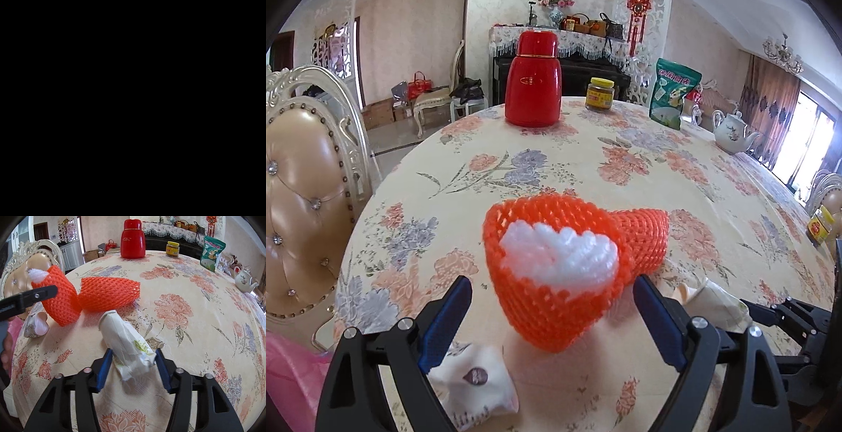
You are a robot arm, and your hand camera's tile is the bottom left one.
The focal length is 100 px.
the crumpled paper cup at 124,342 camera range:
110 mm
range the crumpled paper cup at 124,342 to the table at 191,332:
135 mm
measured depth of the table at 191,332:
172 mm
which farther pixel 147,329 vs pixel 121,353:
pixel 147,329
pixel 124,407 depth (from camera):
99 mm
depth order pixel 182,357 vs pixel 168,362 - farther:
pixel 182,357
